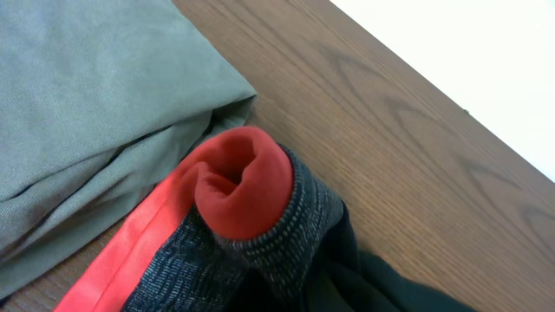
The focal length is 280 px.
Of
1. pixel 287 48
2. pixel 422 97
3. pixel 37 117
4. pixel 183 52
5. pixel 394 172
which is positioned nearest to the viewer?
pixel 37 117

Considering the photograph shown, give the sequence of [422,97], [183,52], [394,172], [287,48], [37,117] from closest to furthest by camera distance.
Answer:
[37,117] → [183,52] → [394,172] → [287,48] → [422,97]

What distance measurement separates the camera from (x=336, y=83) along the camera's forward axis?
0.29m

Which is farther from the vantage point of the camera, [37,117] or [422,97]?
[422,97]

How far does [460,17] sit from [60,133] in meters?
0.39

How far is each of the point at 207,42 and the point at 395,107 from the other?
0.758 feet

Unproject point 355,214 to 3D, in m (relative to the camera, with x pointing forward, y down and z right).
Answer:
(0.227, 0.047, 0.060)

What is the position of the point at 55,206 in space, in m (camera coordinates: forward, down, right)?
(0.095, 0.017, -0.077)

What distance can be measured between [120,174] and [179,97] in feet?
0.14

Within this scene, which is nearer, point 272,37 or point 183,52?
point 183,52

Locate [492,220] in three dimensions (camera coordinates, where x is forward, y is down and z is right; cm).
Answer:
(29.6, 6.8, 22.6)

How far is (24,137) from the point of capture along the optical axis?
94mm

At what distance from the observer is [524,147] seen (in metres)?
0.37

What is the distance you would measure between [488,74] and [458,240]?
0.697 feet

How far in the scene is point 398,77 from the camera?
13.77 inches

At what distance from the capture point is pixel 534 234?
31.4 cm

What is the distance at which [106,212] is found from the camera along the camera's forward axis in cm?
14.1

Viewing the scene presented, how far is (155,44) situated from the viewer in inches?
5.38

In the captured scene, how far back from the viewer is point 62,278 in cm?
13.4

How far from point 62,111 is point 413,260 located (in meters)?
0.25

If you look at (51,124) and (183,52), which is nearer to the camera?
(51,124)

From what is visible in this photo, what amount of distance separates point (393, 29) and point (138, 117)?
34.6cm

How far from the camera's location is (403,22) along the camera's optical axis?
1.130 feet
